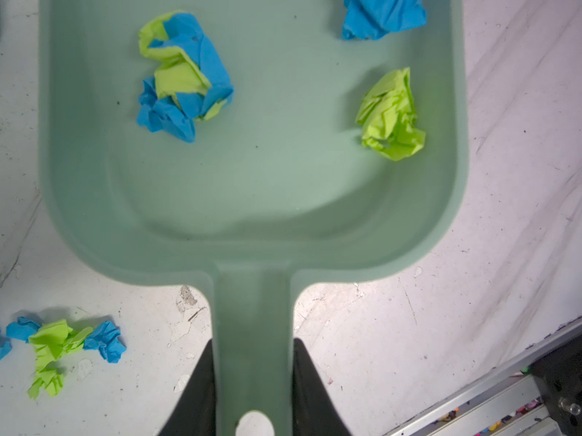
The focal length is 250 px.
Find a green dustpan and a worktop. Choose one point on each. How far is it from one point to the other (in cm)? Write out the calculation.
Green dustpan: pixel (272, 196), depth ≈ 10.6 cm
Worktop: pixel (480, 302), depth ≈ 22.4 cm
Gap in the image plane ≈ 21.4 cm
Depth gap = 22.4 - 10.6 = 11.8 cm
Total distance = √(gap in the image plane² + depth gap²) = √(21.4² + 11.8²) = 24.4 cm
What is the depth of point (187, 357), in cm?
21.1
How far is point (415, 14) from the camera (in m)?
0.09
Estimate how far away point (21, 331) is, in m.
0.20
